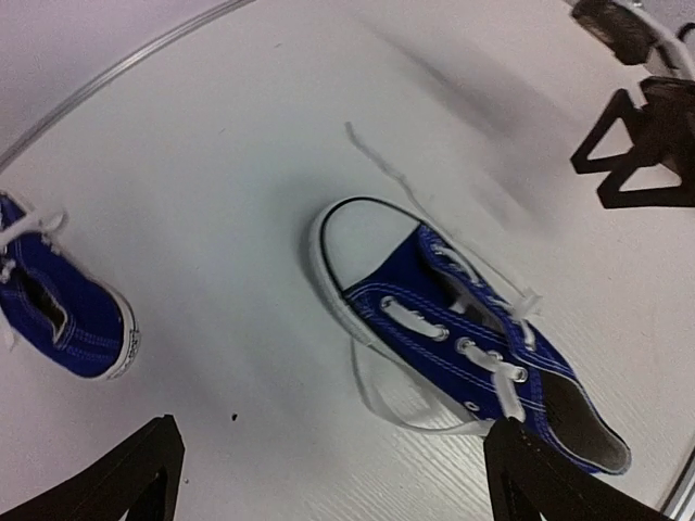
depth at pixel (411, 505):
20.8cm.
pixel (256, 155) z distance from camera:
29.1cm.
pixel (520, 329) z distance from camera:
18.6cm.
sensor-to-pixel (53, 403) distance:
21.5cm.
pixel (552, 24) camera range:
39.3cm.
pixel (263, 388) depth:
23.2cm.
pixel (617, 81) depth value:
36.4cm.
